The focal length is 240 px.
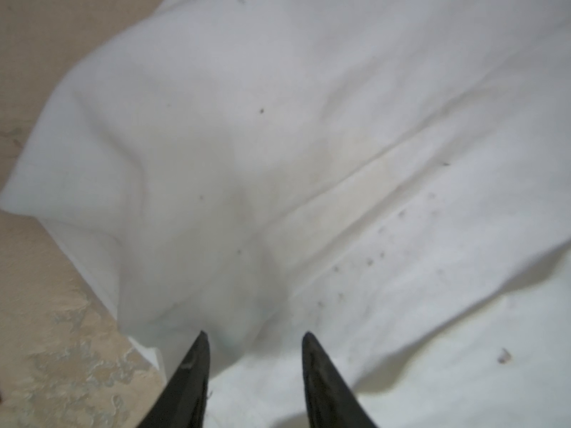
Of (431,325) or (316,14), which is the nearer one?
(316,14)

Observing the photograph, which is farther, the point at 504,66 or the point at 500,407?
the point at 500,407

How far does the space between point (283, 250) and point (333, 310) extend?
0.116 ft

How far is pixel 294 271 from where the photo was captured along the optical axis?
0.113m

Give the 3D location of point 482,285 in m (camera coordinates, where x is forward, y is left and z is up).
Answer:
(0.115, -0.083, -0.029)

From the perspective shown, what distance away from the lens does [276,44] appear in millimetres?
97

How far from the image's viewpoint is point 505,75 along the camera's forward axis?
10.3 centimetres

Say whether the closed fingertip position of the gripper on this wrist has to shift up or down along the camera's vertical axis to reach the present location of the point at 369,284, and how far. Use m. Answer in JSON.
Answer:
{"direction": "up", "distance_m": 0.019}

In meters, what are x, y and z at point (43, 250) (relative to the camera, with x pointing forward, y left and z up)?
(0.105, 0.121, -0.017)

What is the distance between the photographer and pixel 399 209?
0.109 meters

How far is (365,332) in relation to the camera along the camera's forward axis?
118mm

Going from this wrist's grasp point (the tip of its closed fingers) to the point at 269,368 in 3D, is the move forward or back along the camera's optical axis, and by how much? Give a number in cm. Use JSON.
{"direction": "forward", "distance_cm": 2.5}

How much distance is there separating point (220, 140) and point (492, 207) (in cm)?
11.6

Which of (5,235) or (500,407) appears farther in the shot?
(500,407)

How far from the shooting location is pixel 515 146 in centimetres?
10.7

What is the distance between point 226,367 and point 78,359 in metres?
0.079

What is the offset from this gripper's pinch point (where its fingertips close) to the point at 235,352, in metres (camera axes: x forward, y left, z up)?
(0.021, 0.012, -0.014)

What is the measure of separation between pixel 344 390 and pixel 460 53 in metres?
0.119

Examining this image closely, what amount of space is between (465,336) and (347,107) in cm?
10.7

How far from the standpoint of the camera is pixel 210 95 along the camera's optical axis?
9.8 centimetres

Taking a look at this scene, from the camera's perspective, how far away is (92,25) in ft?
0.304

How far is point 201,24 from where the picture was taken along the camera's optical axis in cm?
9.3

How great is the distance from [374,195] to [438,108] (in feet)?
0.130

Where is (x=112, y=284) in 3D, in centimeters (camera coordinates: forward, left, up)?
(10.9, 8.6, -3.3)

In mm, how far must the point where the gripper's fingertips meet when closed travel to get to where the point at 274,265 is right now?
32
